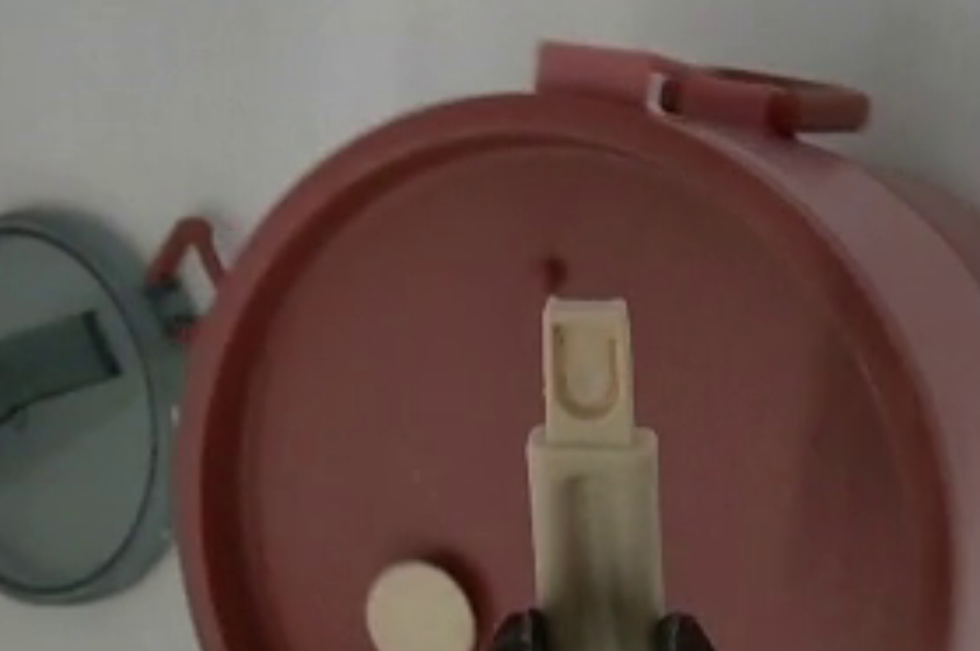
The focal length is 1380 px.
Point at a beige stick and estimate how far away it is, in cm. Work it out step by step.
Position in the image: (589, 467)
Opposite edges: (537, 586), (663, 582)
Size in the image = sqrt((663 - 537)^2 + (586 - 582)^2) = 126 px
Physical size: about 1.4 cm
Depth = focal length * physical size / size in the image = 1380 * 1.4 / 126 = 15.3 cm
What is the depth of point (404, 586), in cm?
23.9
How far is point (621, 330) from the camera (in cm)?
14.3
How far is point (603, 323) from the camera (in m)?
0.14
